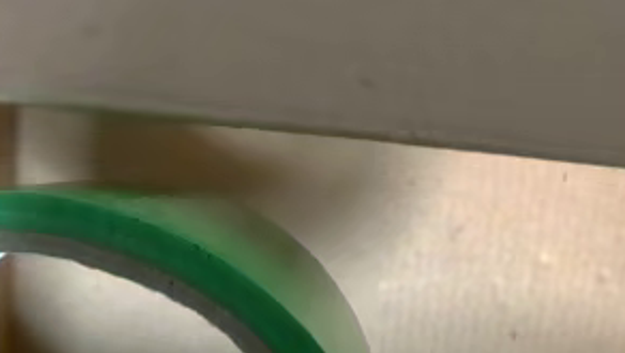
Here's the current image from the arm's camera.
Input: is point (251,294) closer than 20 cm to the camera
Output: yep
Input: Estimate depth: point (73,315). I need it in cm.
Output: approx. 19.9 cm
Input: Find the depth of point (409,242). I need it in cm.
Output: approx. 19.1 cm
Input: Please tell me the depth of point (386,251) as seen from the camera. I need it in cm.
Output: approx. 19.2 cm
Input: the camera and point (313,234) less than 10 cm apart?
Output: nope
